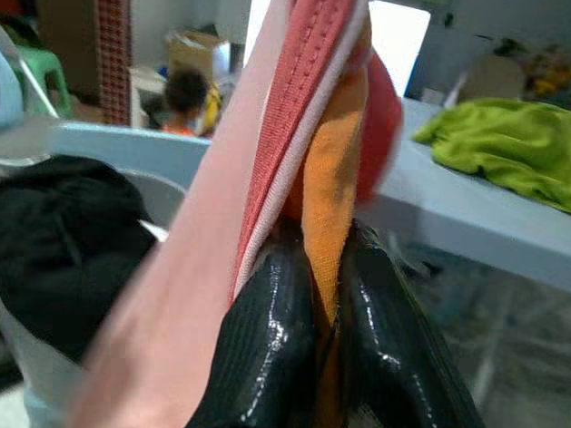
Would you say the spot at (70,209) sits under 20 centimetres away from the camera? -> no
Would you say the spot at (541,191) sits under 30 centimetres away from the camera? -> no
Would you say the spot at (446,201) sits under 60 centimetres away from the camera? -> yes
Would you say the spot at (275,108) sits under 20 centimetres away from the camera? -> yes
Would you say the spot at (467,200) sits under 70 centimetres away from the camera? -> yes
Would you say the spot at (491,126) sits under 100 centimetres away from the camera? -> yes
